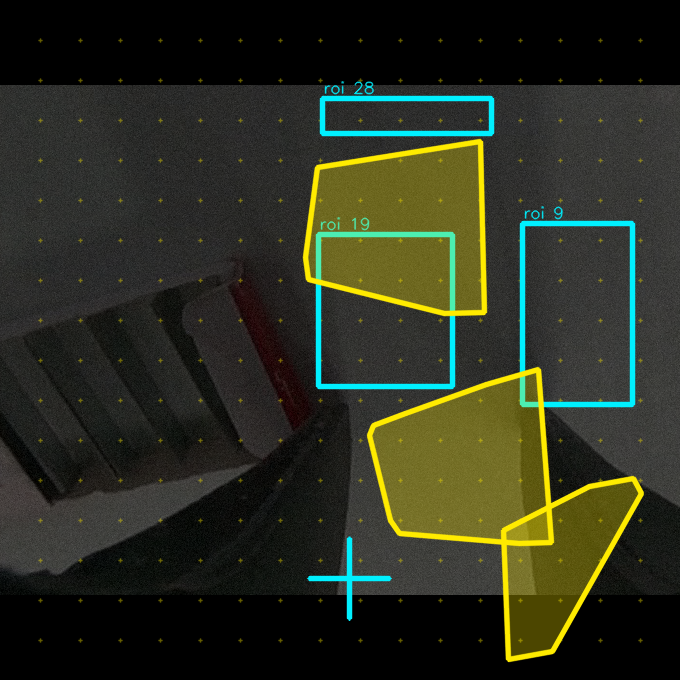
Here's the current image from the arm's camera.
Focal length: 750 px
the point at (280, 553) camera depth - 8.8 cm
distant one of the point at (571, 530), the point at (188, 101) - The point at (188, 101)
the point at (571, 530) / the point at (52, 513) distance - 13.6 cm
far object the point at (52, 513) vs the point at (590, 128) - The point at (52, 513)
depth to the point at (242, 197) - 13.0 cm
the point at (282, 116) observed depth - 12.2 cm
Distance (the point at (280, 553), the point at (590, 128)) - 7.9 cm
